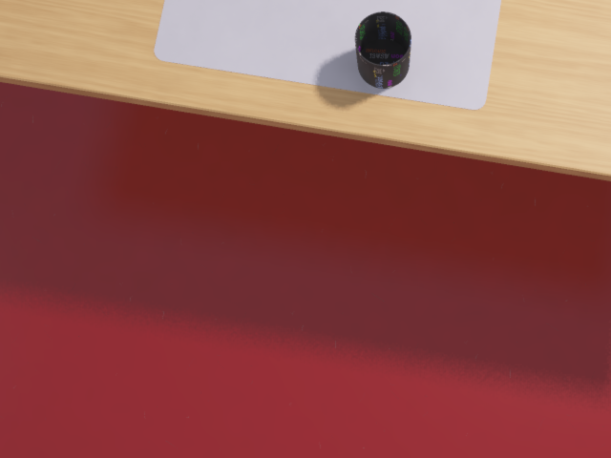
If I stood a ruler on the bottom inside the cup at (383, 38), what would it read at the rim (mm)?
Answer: 83
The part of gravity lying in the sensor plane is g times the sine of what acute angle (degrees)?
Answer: 11
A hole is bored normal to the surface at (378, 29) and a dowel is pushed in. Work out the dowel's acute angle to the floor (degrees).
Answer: 0
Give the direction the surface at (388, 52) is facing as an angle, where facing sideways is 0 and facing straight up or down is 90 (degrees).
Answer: 90
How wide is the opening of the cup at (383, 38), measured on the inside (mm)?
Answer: 65
